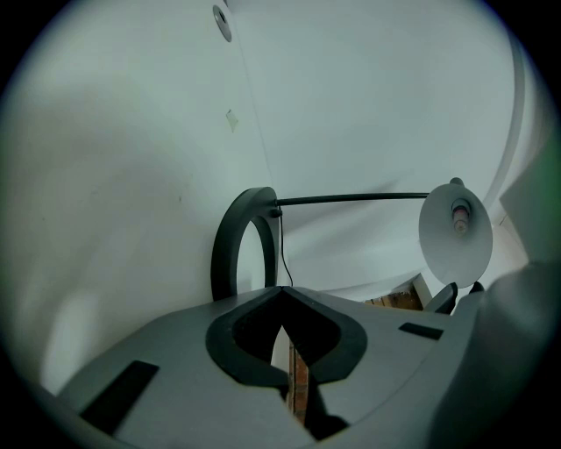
What depth does the camera see the surface at (212,247) at? (Unit: cm)
Answer:
8.5
How much distance separates the camera from the surface at (296,274)? (Unit: cm)
Answer:
48.5
What is the depth value of the surface at (181,177)? (Unit: cm)
Answer:
6.2
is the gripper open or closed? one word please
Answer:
open
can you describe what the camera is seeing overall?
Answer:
it's a wide, round-edged view with a grey gripper part with black pieces across the bottom. behind it there's a dark ring-shaped object, a long thin dark arm and a pale lamp shade with a bulb in it. most of the background is plain whitish surfaces, with a bit of brown showing near the bottom.
I want to know how far the spot at (351,197) is from the camera. (Unit: cm)
Answer:
17.8
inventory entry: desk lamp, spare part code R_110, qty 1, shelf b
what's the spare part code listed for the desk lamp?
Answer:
it's R_110
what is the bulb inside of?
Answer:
the bulb is inside a pale cone-shaped lamp shade.
